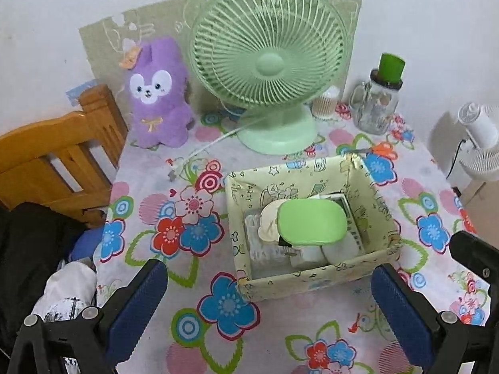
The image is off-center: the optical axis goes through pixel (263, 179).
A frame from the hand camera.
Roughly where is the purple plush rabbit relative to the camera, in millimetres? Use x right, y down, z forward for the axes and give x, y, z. (-204, -147, 427)
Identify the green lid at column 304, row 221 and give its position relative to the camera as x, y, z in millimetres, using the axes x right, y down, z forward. (47, 39, 316)
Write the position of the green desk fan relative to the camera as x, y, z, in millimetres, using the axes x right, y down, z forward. (1, -178, 261)
